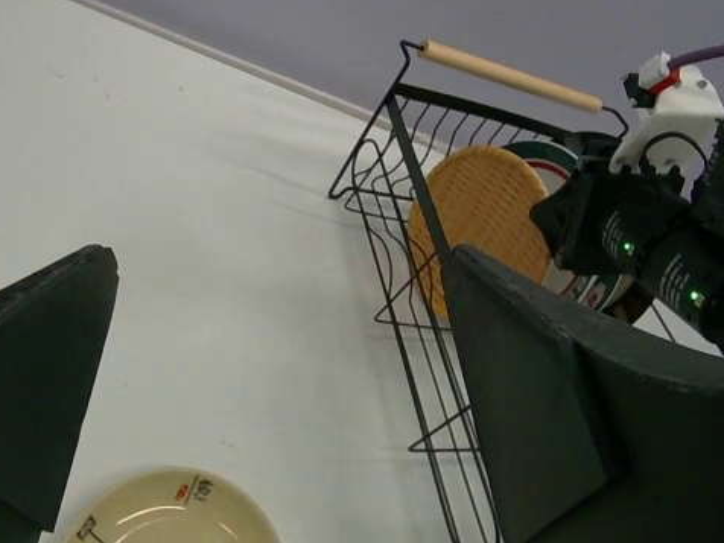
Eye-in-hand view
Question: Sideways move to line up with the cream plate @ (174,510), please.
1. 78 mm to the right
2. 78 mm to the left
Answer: 2.

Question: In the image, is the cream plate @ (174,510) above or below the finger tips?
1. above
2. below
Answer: 2.

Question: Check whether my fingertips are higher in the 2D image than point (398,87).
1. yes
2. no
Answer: 2.

